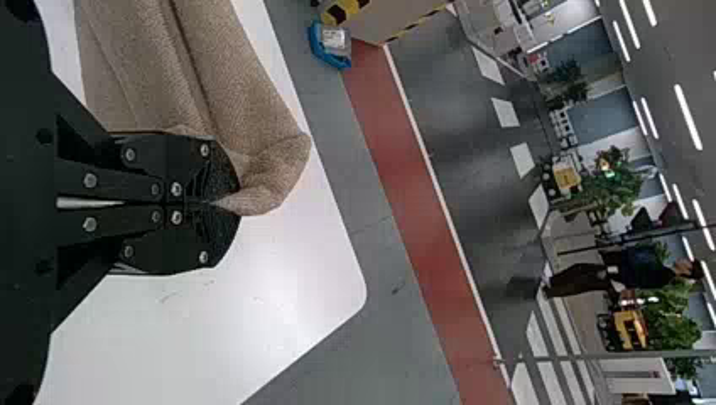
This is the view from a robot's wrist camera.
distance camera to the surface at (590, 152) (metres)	11.71
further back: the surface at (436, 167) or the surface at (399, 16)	surface at (436, 167)
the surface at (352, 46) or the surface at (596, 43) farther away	surface at (596, 43)
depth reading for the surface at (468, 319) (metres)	2.87
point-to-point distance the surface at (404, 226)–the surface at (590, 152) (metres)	11.71
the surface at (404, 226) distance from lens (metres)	2.49
